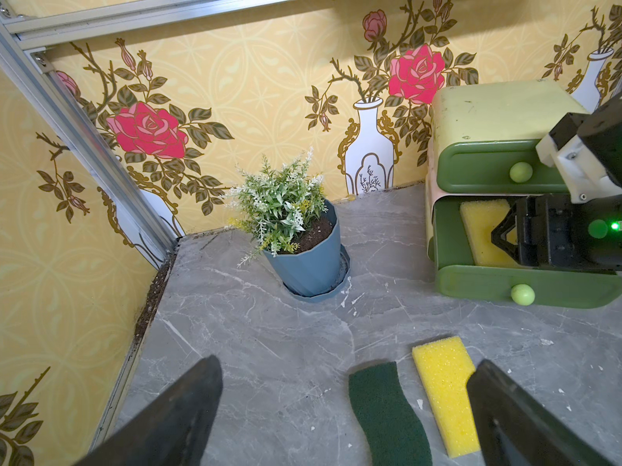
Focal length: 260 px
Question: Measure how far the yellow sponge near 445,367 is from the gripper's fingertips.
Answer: 0.308 metres

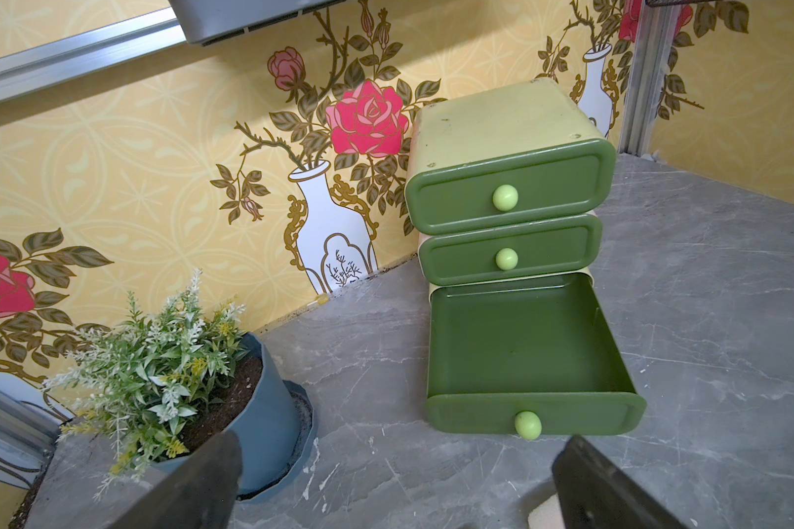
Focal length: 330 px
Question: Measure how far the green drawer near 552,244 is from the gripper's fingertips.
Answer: 0.307 metres

